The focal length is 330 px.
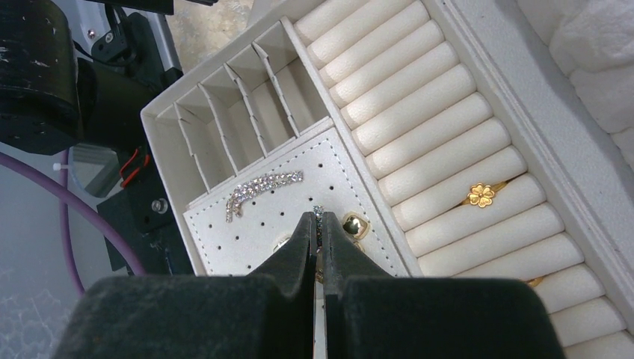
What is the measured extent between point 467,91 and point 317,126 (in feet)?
0.230

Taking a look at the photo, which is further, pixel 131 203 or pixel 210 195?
pixel 131 203

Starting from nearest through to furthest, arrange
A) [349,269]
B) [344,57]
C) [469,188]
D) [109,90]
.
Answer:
[349,269] → [469,188] → [344,57] → [109,90]

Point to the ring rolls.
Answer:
(419, 128)

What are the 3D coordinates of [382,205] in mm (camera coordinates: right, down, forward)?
(27, 9, 146)

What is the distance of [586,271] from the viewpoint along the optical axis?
12.4 cm

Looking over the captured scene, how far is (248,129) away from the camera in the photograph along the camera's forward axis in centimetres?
21.0

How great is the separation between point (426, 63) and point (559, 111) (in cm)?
5.8

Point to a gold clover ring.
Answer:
(483, 195)

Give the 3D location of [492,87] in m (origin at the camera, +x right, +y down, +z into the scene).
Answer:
(0.067, -0.039, 0.128)

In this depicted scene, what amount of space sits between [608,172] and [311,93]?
0.145 metres

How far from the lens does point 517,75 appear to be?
0.126 meters

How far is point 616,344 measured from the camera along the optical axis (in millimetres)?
119

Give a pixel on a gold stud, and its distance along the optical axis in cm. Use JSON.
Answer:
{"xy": [354, 224], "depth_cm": 14.8}

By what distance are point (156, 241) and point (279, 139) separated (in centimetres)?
16.0

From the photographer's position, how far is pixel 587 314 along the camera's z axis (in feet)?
0.403

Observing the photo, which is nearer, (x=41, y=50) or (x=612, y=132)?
(x=612, y=132)

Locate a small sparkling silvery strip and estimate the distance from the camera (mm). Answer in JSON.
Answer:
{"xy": [319, 214], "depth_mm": 140}

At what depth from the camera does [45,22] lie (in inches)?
7.32

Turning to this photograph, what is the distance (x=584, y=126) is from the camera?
0.384 feet

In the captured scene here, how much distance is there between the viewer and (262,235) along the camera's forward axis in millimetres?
163
